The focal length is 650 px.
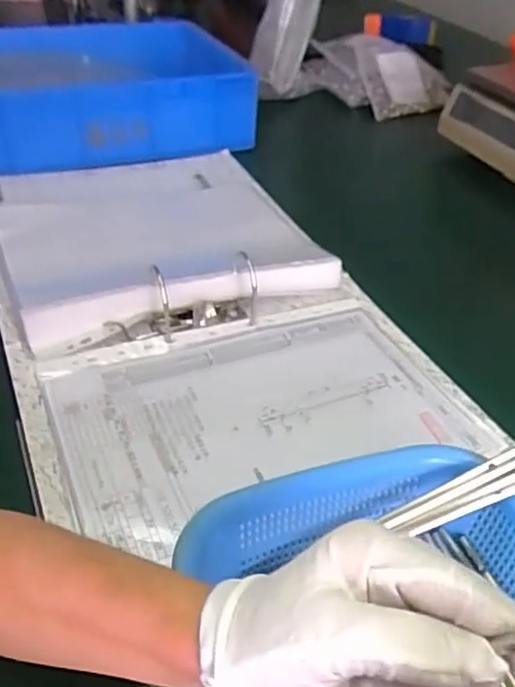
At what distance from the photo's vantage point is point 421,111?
3.499 feet

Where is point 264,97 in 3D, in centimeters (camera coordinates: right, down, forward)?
(1.2, -39.4, 107.2)

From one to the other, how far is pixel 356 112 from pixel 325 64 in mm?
97

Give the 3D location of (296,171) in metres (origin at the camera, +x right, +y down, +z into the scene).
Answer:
(0.070, -0.300, 1.163)

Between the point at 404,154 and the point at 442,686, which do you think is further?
the point at 404,154

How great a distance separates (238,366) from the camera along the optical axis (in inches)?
21.91

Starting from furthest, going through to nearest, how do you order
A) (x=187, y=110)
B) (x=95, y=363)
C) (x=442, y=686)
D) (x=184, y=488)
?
(x=187, y=110) → (x=95, y=363) → (x=184, y=488) → (x=442, y=686)

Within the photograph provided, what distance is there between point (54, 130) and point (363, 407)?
55.2 centimetres

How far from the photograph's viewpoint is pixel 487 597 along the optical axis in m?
0.20

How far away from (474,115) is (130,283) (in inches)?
22.62

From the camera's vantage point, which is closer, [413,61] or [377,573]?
[377,573]

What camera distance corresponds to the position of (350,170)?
113.2 cm

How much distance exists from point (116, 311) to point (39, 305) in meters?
0.06

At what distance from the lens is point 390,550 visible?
0.722 feet

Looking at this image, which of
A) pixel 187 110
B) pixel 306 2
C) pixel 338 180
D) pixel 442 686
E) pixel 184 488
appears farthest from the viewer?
pixel 338 180

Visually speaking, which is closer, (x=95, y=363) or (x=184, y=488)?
(x=184, y=488)

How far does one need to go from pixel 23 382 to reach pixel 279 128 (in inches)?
30.21

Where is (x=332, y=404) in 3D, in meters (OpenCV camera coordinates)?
(0.061, 0.050, 0.525)

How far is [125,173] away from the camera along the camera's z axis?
822 millimetres

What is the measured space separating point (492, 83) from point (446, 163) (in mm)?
159

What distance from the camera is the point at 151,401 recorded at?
51.4cm

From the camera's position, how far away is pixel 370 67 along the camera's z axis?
104.6cm

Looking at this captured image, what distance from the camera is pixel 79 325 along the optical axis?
554mm
